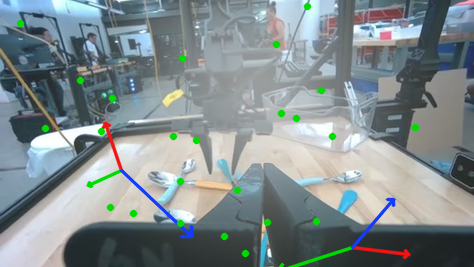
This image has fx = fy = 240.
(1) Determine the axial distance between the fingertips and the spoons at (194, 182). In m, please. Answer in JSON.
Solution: {"estimate_m": 0.296}
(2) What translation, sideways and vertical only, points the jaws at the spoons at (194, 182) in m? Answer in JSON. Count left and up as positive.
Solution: {"left_m": 0.095, "up_m": -0.181}
